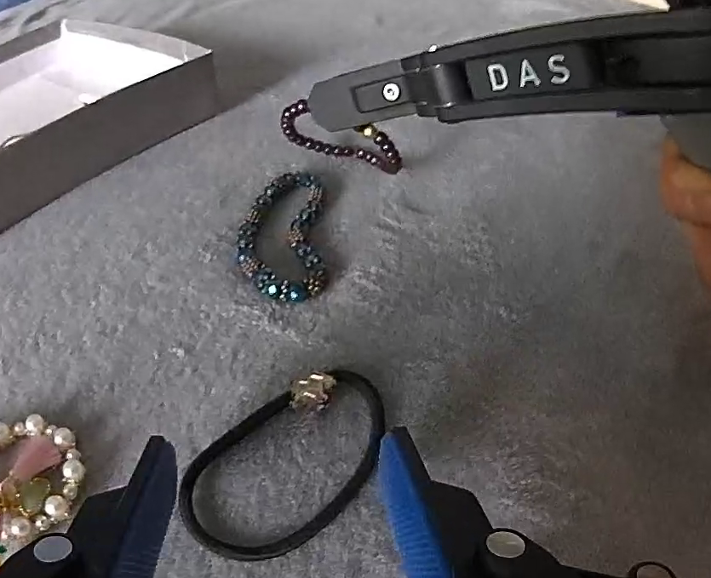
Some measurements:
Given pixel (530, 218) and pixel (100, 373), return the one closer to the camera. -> Checking pixel (530, 218) against pixel (100, 373), the one with less depth is pixel (100, 373).
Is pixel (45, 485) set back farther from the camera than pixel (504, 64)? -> Yes.
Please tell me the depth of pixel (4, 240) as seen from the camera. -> Judging by eye, pixel (4, 240) is 190 millimeters from the camera.
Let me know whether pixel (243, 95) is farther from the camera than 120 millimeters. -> Yes.
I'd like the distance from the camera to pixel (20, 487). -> Pixel (20, 487) has a depth from the camera of 111 millimeters.
